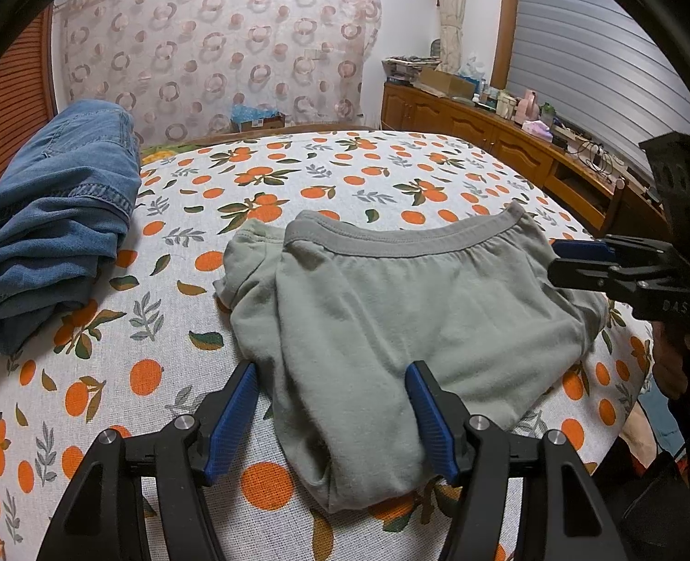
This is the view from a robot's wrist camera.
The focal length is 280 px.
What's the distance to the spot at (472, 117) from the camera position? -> Roughly 1.325 meters
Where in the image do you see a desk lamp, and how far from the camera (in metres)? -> No desk lamp in view
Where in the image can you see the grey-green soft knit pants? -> (412, 319)
